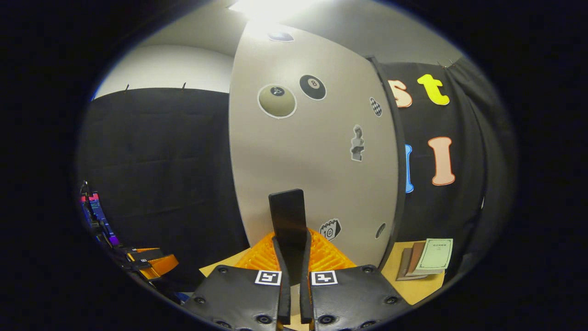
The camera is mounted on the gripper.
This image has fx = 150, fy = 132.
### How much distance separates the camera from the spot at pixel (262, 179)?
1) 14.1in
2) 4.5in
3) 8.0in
2) 4.5in

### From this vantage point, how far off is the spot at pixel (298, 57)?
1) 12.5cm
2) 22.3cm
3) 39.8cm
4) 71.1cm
1) 12.5cm

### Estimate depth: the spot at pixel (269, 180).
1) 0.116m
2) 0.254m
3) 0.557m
1) 0.116m

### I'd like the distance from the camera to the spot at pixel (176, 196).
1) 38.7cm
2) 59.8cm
1) 38.7cm

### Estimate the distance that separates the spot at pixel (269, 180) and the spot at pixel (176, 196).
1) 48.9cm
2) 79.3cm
1) 48.9cm

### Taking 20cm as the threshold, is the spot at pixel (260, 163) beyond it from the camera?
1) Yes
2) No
2) No

